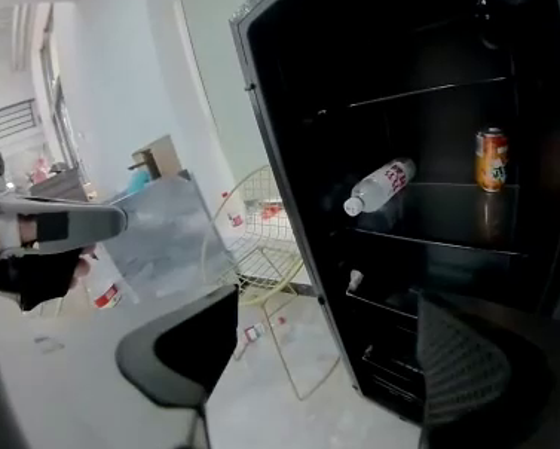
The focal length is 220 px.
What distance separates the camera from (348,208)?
0.389 m

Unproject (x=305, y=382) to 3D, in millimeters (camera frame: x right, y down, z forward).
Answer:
(76, 629, 828)

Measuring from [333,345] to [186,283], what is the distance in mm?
746

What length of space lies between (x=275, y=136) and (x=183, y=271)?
3.311ft

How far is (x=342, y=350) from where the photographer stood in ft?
1.709

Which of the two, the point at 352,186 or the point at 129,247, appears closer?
the point at 352,186

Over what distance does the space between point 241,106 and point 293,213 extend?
0.886 m

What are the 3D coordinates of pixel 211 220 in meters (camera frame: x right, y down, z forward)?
(-0.376, -0.015, 1.254)

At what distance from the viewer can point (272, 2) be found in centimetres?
18.3

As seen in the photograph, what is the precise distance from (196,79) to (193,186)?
1.914 ft

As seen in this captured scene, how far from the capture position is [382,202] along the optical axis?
396mm

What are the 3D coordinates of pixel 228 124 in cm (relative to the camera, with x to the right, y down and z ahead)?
(-29.0, -51.7, 112.0)

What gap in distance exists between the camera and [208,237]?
4.094 feet

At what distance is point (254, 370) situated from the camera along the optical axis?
37.77 inches

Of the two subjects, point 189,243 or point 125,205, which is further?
point 189,243

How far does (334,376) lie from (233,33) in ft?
3.466

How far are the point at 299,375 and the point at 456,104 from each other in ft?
3.428

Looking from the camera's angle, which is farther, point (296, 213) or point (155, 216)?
point (155, 216)

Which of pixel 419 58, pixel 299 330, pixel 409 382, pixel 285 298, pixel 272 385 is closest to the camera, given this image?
pixel 419 58

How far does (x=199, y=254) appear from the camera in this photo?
1.198m

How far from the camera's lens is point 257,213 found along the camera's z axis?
4.533ft

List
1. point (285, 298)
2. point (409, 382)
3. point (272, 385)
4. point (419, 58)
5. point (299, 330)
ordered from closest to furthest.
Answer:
point (419, 58) → point (409, 382) → point (272, 385) → point (299, 330) → point (285, 298)

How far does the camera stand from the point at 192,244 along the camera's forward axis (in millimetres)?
1170
